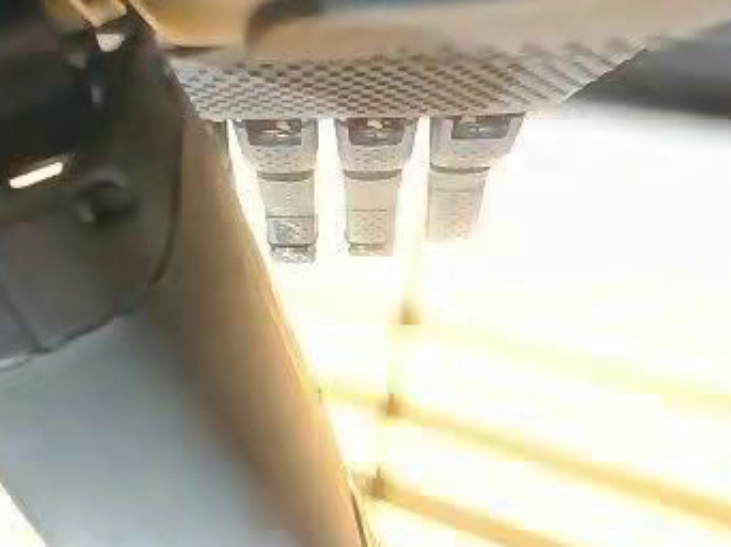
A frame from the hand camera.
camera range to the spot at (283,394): 3 inches
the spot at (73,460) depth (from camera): 2 inches
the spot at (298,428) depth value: 3 inches
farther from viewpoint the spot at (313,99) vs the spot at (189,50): The spot at (313,99)
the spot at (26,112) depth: 2 inches
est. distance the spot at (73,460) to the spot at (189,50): 2 inches
